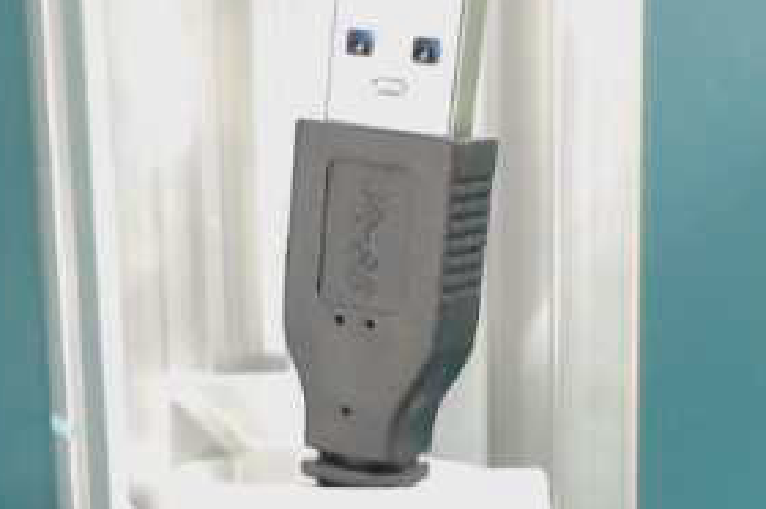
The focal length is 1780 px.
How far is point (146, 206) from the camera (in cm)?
17.1
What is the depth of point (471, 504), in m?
0.133
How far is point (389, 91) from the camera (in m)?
0.125
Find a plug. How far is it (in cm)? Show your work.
Position in the image: (389, 201)
Edges: (291, 220), (485, 236)
Size in the image = sqrt((485 - 291)^2 + (236 - 220)^2) = 195 px
Real size: about 1.4 cm
Distance = focal length * real size / size in the image = 1780 * 1.4 / 195 = 12.8 cm
